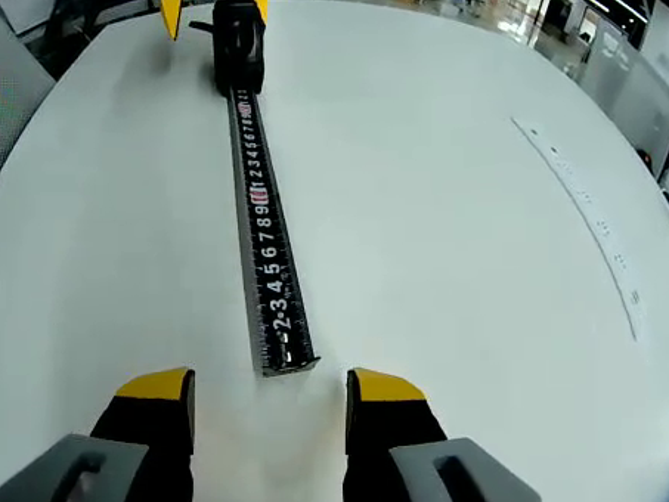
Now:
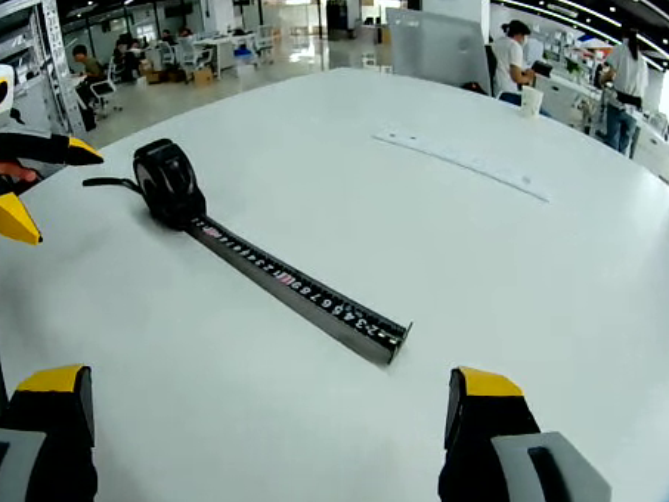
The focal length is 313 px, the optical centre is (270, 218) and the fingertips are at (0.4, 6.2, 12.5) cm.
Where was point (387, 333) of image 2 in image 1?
[290, 343]
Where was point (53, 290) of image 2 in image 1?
[88, 106]
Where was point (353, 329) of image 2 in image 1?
[259, 306]
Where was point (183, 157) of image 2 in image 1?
[256, 21]
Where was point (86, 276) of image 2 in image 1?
[118, 104]
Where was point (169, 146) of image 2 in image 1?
[250, 6]
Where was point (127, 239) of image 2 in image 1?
[176, 85]
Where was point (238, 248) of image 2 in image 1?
[250, 138]
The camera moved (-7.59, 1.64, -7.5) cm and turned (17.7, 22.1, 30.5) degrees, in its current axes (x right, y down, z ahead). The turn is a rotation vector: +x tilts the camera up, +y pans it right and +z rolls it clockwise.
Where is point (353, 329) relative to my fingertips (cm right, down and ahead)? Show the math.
In image 1: (259, 306)
Lens distortion: small
Corrected for the turn = (259, 306) rotated by (-17.7, -22.1, -30.5) degrees = (213, 458)
Parallax in x = 213 - 353 = -140 px
Pixels from centre = 213 - 270 = -57 px
Depth = (focal length · move right - pixels from centre · move ahead) / parallax = (313 · (-7.59) - (-57) · (-7.5)) / (-140) = (-2375.67 - 427.5) / (-140) = -2803.17 / (-140) = 20.0 cm
Right of the camera ≈ 5.7 cm
Down from the camera ≈ 7.7 cm
From the fingertips = (right, down, depth) - fingertips = (5.7, 7.7, 20.0) - (0.4, 6.2, 12.5) = (5.3, 1.5, 7.5) cm
Between the fingers? no
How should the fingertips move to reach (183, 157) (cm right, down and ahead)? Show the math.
In image 1: (256, 21)
Lens distortion: too large to triangulate
Estimated depth ≈ 30.1 cm
Right of the camera ≈ -8.7 cm
Down from the camera ≈ -6.2 cm
From the fingertips = (right, down, depth) - fingertips = (-8.7, -6.2, 30.1) - (0.4, 6.2, 12.5) = (-9.1, -12.4, 17.6) cm
Between the fingers? no
